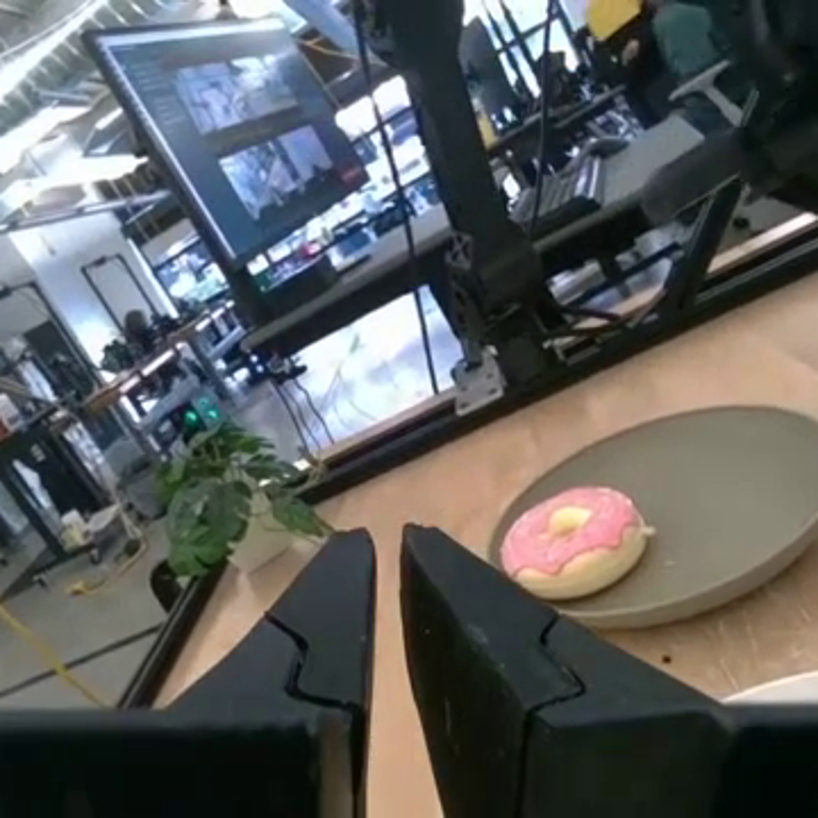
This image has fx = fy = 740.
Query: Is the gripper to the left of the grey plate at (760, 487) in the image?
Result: Yes.
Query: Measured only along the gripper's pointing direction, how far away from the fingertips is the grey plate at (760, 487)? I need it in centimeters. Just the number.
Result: 26.9
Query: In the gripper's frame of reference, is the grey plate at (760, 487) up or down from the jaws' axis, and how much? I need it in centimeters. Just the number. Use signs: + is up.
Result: -11.9
